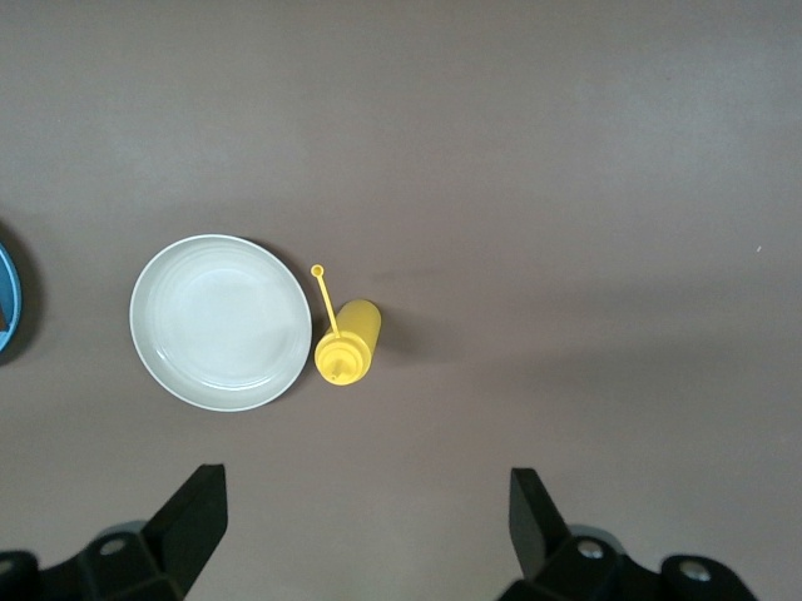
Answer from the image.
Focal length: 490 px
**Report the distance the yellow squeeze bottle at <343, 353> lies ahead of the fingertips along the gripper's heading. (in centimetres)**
23.5

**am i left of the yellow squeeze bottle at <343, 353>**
No.

